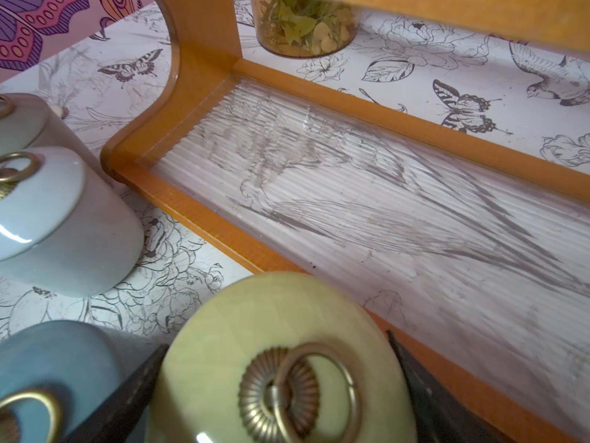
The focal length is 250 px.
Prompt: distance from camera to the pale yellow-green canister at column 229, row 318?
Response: The depth is 8.0 cm.

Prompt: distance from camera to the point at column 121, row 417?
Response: The depth is 6.3 cm.

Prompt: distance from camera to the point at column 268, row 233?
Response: The depth is 20.5 cm.

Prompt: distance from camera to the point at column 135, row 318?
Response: The depth is 17.4 cm.

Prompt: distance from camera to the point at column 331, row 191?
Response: The depth is 22.4 cm.

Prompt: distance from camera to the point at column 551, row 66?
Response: The depth is 30.3 cm.

